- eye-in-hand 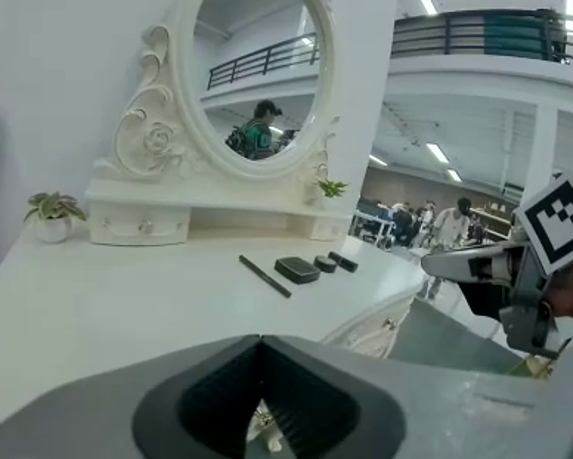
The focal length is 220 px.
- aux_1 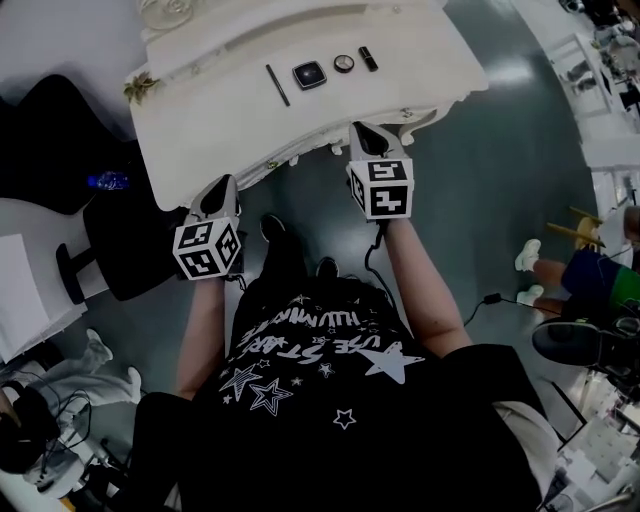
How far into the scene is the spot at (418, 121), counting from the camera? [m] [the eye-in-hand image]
approximately 3.53 meters

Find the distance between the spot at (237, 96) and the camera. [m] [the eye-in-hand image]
approximately 4.49 meters

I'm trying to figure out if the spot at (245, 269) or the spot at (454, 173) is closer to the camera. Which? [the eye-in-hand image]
the spot at (245, 269)

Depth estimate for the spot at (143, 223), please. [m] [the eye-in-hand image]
approximately 0.31 meters

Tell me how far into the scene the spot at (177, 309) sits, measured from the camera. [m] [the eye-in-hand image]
approximately 0.23 meters

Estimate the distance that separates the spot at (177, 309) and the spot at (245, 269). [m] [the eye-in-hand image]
approximately 0.15 meters

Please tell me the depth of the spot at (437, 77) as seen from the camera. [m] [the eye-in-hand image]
approximately 2.15 meters

